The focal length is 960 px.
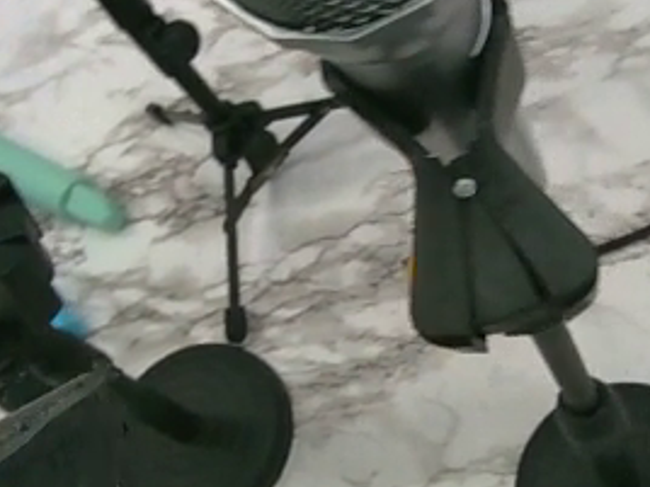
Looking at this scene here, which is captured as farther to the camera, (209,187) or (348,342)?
(209,187)

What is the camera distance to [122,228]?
0.650 metres

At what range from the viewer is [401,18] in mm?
147

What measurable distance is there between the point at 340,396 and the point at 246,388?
0.176ft

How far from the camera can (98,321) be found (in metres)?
0.623

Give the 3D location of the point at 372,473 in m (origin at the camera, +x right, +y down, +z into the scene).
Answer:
(0.026, 0.123, 0.506)

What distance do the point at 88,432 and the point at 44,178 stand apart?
53.8 cm

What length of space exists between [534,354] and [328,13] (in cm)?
38.4

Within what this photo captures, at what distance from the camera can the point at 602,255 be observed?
51.1 centimetres

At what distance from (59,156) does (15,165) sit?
0.042 meters

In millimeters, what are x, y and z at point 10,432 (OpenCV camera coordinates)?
(-38, 23, 122)

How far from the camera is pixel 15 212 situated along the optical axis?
1.231 ft

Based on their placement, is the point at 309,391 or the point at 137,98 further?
the point at 137,98

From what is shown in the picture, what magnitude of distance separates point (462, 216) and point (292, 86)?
0.474 m

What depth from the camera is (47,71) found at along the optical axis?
0.751 metres

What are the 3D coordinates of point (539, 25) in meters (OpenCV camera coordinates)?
(0.137, -0.139, 0.599)

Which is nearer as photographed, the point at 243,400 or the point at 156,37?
the point at 156,37

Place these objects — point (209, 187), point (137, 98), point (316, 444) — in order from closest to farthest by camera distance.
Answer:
1. point (316, 444)
2. point (209, 187)
3. point (137, 98)

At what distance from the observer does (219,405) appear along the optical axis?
1.783ft

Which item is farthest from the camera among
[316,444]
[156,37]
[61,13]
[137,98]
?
[61,13]

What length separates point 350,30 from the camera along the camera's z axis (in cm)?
14.8

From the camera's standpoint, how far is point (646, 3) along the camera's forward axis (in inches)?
22.69

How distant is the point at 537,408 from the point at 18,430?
0.398 m
